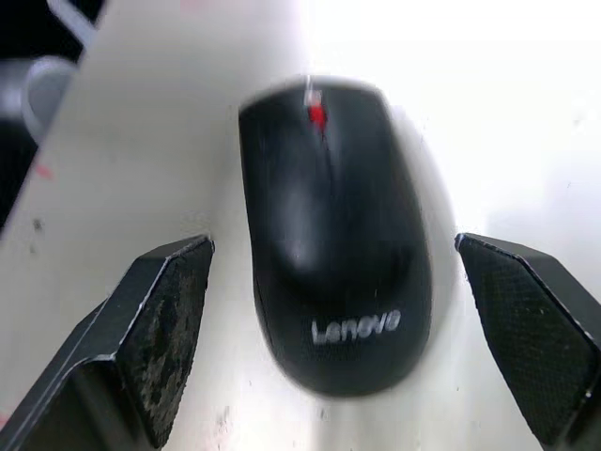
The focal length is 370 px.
The mouse cover at pixel [332, 235] lies at roughly 106 mm from the camera.
The depth of the point at [542, 419] is 67 mm.
Judging by eye, the point at [466, 209] is 139 mm from the camera.
Seen from the camera, of the point at [38, 77] and the point at [254, 174] the further one is the point at [38, 77].
